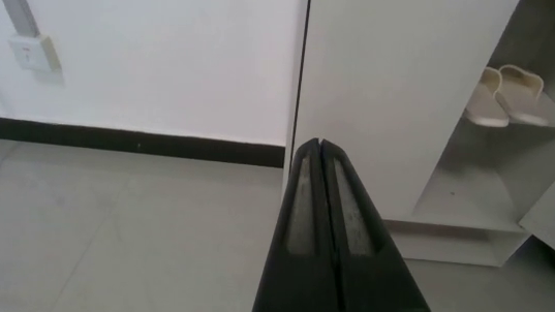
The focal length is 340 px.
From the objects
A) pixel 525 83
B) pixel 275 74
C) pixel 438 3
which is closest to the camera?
pixel 438 3

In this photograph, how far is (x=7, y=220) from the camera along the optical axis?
0.693 m

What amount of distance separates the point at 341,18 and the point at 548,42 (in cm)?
47.0

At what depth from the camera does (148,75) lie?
72.6cm

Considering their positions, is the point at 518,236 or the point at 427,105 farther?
the point at 518,236

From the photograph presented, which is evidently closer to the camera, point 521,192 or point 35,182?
point 521,192

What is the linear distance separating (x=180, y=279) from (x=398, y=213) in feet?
1.368

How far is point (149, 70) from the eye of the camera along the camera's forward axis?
72.0 centimetres

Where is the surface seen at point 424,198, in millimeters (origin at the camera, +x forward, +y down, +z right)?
(639, 84, 286)

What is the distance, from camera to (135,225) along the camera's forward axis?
0.696 metres

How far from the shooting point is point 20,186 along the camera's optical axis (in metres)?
0.750

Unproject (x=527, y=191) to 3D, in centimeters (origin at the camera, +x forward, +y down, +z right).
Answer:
(59.8, 6.7, 46.8)

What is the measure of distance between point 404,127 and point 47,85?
0.754 metres

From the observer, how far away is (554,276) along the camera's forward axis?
2.240ft

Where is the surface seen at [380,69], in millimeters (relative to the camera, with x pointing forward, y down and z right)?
(418, -108, 130)

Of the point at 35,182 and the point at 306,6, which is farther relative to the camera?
the point at 35,182

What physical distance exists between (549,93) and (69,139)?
1.020 meters

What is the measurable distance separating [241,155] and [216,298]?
33.9 centimetres

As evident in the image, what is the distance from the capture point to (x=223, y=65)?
69.8 centimetres

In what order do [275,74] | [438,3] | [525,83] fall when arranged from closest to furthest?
[438,3], [525,83], [275,74]

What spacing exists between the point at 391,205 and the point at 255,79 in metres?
0.373

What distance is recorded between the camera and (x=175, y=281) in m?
0.618

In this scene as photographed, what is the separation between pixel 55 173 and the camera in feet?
2.553
